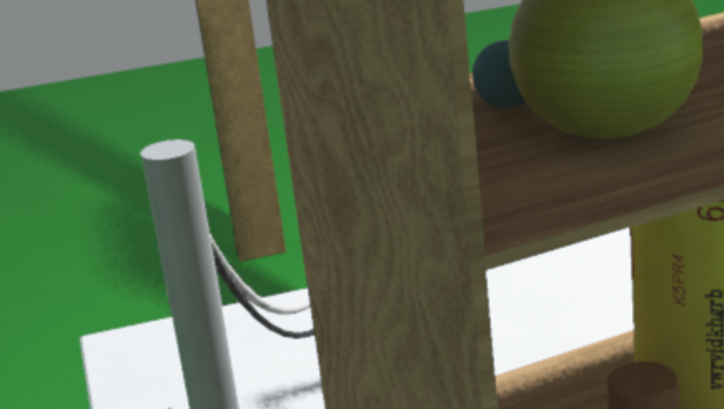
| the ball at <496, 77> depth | 55.3 cm. |
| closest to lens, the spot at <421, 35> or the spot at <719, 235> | The spot at <421, 35>. |
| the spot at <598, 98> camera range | 49.4 cm. |
